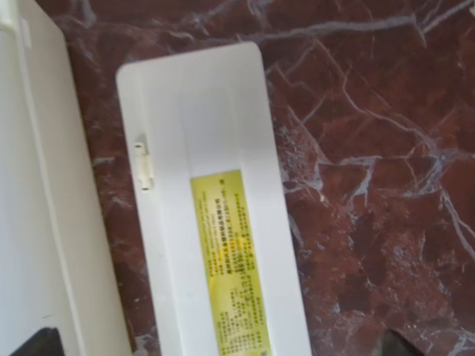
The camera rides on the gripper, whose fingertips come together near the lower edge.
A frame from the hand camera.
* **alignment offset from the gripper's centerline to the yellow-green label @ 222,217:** right by 0.1in, then down by 1.3in
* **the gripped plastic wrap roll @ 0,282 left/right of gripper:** left
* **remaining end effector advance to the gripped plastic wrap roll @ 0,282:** 1.8in
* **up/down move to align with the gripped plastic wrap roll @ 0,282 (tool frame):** down by 1.0in
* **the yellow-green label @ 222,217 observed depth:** 8.0in
